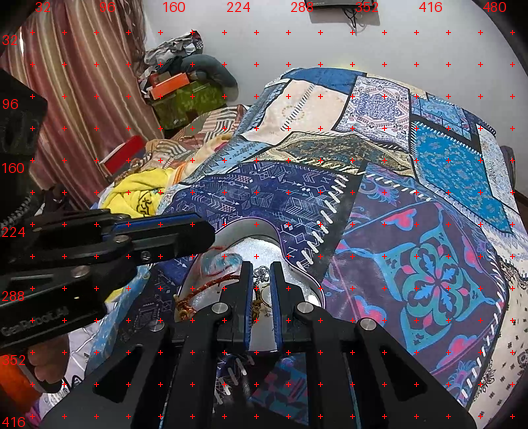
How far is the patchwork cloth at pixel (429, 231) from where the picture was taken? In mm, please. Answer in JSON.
{"estimate_mm": 131}

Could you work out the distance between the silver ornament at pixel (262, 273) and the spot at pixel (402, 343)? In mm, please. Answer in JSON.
{"estimate_mm": 122}

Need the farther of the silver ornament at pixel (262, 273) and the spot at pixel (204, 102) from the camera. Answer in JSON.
{"estimate": "spot at pixel (204, 102)"}

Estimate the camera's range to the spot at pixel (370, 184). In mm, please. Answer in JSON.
{"estimate_mm": 174}

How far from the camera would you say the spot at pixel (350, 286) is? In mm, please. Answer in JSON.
{"estimate_mm": 133}

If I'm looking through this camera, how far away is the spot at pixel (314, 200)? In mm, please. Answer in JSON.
{"estimate_mm": 178}

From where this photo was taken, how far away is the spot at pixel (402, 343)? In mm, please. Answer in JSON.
{"estimate_mm": 97}

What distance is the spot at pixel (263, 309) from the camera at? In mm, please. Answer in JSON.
{"estimate_mm": 124}

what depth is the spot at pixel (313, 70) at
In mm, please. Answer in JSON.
{"estimate_mm": 492}

